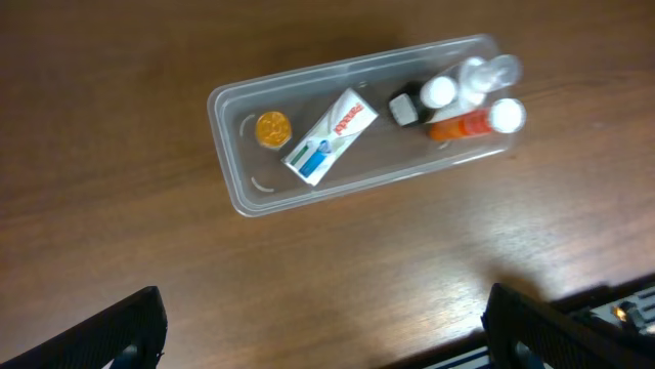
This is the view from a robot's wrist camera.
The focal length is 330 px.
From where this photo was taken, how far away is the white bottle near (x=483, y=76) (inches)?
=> Approximately 13.4 inches
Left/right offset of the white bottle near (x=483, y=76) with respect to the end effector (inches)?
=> 6.3 inches right
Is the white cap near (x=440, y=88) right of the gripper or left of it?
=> Right
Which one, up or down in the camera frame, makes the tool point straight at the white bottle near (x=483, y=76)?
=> Up
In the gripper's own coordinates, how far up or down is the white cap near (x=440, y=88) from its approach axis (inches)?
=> 0.4 inches up
